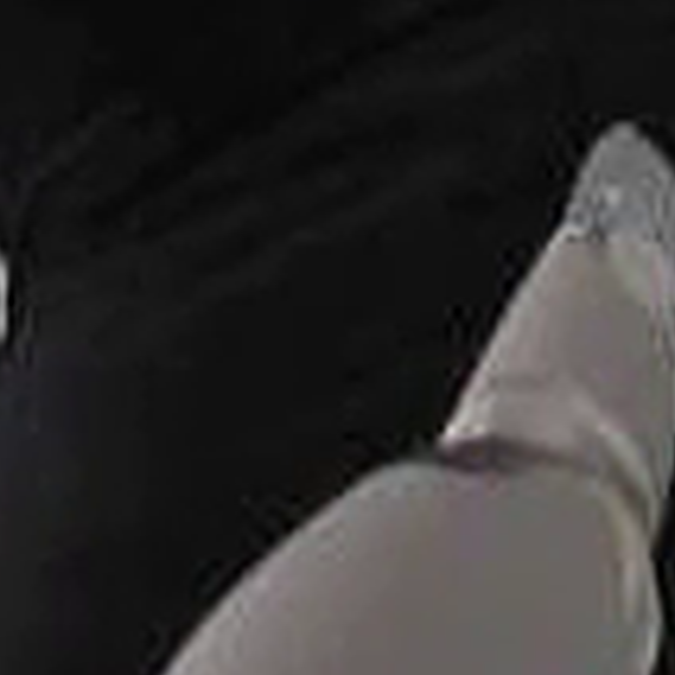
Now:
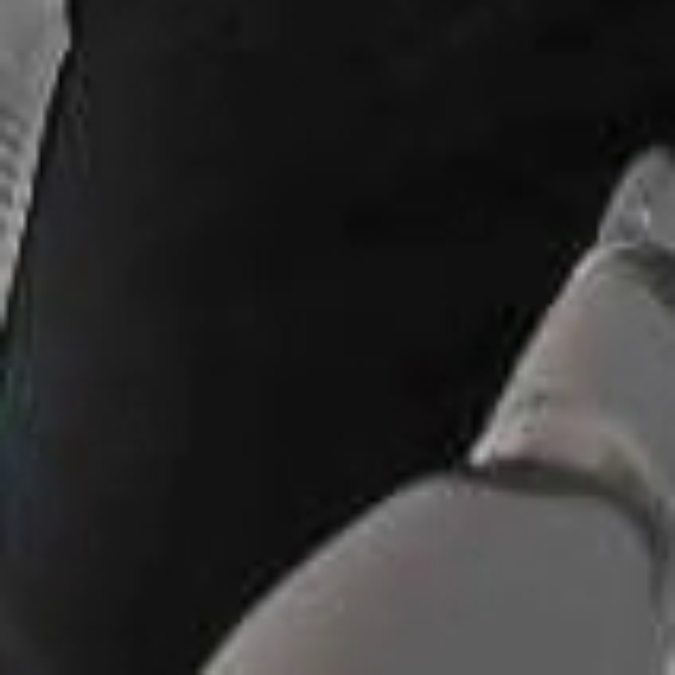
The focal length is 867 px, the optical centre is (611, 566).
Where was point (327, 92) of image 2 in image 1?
[243, 432]
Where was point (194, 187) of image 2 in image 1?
[109, 501]
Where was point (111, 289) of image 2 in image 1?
[19, 584]
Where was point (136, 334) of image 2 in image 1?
[40, 633]
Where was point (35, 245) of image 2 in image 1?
out of view
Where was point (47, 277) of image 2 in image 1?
out of view
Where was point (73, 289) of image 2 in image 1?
out of view
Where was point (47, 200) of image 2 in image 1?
out of view
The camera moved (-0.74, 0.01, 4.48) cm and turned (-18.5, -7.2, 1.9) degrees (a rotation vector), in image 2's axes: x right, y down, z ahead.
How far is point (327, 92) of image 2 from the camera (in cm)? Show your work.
Match in image 1: (243, 432)
Lens distortion: too large to triangulate
Depth ≈ 93.5 cm
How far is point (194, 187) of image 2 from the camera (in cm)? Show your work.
Match in image 1: (109, 501)
Lens distortion: too large to triangulate
Depth ≈ 103.1 cm
